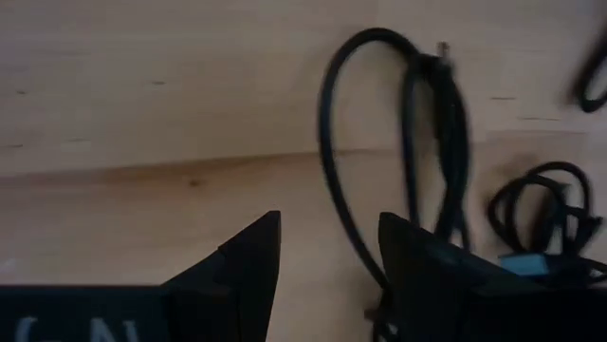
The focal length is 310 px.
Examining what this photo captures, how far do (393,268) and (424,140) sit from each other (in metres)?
0.081

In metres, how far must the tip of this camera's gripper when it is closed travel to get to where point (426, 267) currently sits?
0.041

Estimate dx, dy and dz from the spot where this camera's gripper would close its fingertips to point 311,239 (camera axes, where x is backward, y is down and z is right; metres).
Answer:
(-0.042, 0.013, -0.007)

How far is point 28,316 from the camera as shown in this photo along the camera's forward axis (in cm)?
3.4

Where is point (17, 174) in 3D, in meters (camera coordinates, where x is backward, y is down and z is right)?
(-0.109, 0.000, -0.103)

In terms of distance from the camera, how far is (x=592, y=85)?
164mm

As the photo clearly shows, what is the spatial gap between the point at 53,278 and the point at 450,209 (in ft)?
0.562

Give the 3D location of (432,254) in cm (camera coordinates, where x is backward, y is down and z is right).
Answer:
(-7.3, 1.9, 3.0)

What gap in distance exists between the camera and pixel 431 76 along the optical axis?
13.4cm

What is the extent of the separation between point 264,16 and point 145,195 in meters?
0.084

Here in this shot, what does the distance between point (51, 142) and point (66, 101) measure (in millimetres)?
16

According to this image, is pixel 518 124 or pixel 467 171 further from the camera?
pixel 518 124

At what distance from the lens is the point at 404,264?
0.084 m

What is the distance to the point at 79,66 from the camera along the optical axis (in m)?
0.104

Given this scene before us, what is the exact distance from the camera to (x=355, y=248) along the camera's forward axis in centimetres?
15.6

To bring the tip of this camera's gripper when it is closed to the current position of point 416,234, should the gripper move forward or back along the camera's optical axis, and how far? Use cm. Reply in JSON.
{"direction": "back", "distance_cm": 2.5}

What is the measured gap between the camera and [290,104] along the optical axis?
0.128 m

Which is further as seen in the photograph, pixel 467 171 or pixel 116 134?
pixel 467 171

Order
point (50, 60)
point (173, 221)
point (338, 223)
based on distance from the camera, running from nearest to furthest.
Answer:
point (50, 60), point (173, 221), point (338, 223)

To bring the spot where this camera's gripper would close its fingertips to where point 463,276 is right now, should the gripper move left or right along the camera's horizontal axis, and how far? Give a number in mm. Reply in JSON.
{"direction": "right", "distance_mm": 22}

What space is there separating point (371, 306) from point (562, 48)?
17.1 centimetres

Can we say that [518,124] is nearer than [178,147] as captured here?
No

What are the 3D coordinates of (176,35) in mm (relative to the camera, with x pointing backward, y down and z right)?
(-109, -49, -46)

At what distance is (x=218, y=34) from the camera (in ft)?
0.369

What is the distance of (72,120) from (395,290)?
123 mm

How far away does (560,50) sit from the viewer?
0.157m

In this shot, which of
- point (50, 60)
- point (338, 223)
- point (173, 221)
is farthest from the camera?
point (338, 223)
